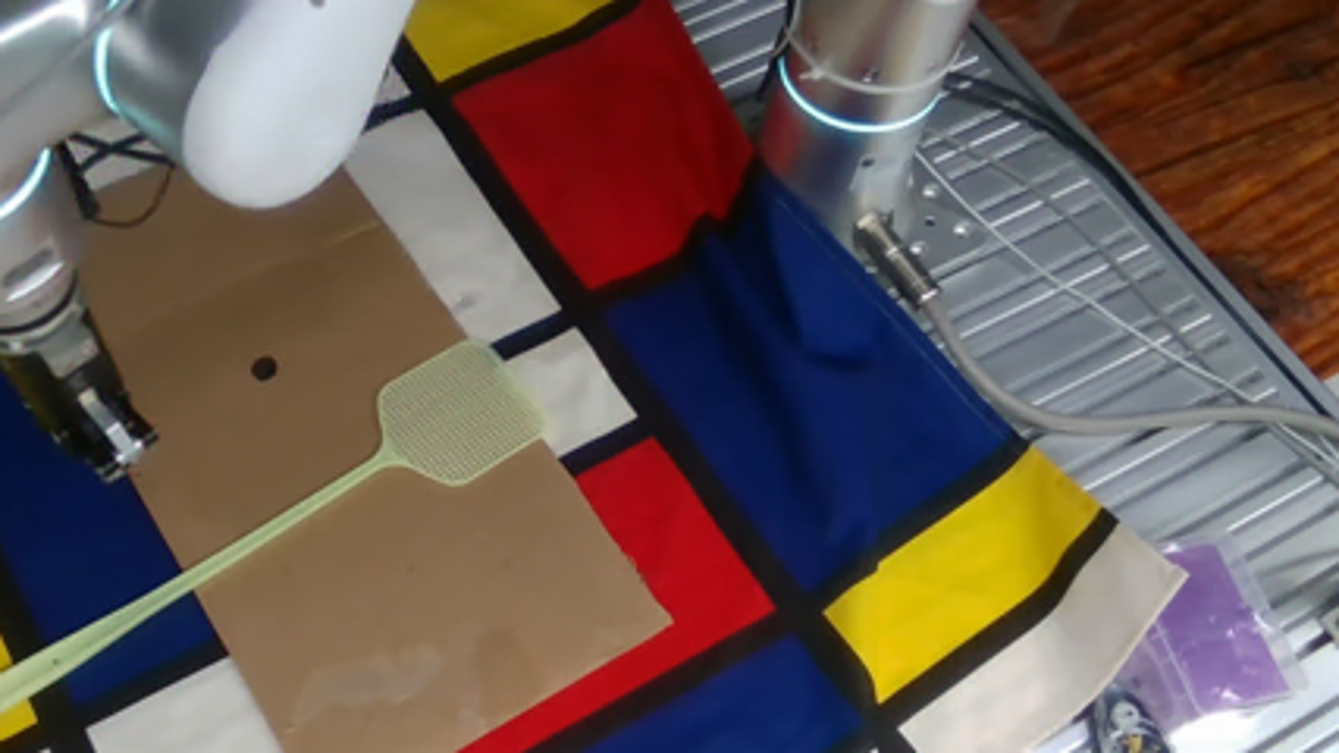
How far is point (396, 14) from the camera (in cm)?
62.4
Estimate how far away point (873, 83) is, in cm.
103.6
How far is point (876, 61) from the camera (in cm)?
101.7
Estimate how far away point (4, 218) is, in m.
0.694
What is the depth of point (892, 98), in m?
1.049
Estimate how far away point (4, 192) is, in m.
0.675
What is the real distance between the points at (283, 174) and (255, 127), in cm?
3.4
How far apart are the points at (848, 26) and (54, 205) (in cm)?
57.5
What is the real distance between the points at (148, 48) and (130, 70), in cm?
1.6
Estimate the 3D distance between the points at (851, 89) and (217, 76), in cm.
59.7
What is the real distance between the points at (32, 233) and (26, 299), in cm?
4.3
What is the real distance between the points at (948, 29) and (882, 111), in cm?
7.9
